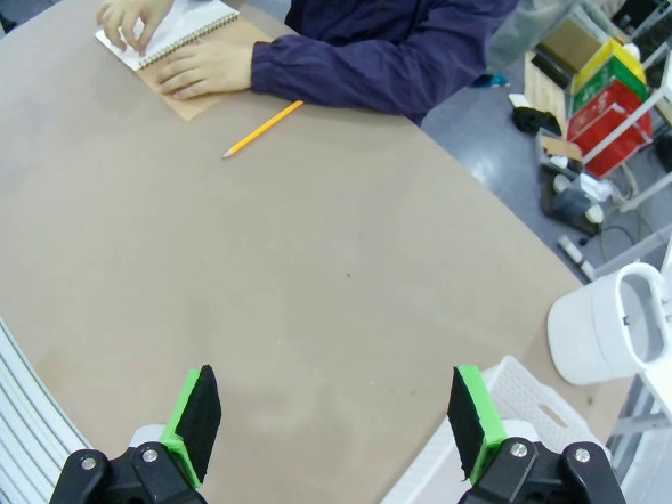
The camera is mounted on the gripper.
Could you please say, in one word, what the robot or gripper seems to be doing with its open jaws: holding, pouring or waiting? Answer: Waiting
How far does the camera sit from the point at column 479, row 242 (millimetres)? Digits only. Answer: 537
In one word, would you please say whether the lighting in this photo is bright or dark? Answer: Bright
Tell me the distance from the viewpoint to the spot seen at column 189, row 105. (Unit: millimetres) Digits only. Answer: 523
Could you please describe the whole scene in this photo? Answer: A person in dark blue or purple sleeves sits at a brown table with their hands on a spiral notebook and a brown sheet, and a yellow pencil lies nearby. Two black and green gripper jaws reach in from the bottom edge, close to a white plastic basket and a white container. Assorted boxes and other items are on the floor in the background.
